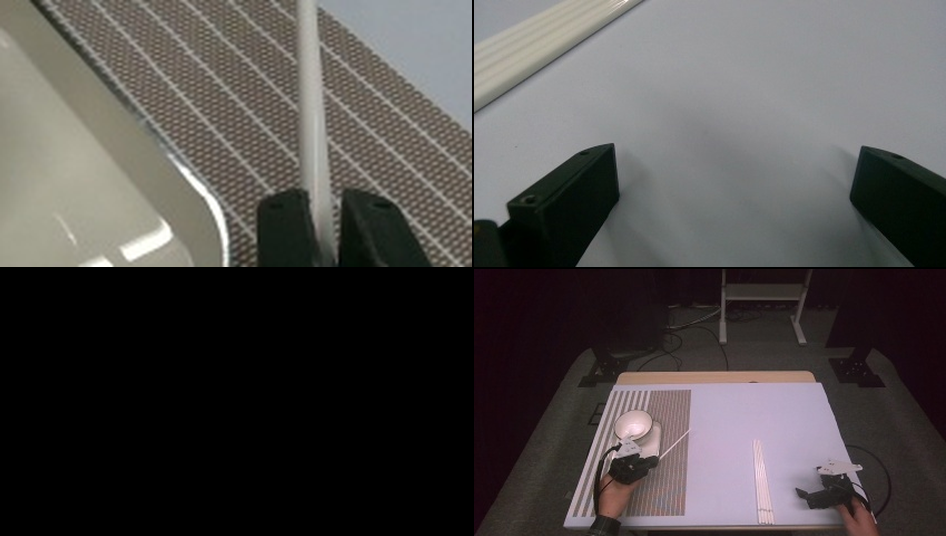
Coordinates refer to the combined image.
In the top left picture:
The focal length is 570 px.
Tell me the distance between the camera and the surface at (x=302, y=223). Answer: 8.9 cm
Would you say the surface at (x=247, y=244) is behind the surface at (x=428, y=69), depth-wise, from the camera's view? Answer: no
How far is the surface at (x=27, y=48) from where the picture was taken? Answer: 18.2 cm
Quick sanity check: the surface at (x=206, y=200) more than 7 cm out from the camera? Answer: yes
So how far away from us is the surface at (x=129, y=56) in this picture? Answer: 18.9 cm
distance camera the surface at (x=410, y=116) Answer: 17.7 cm
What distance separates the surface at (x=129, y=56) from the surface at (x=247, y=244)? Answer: 7.8 cm
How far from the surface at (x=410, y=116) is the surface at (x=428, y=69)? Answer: 2.4 cm
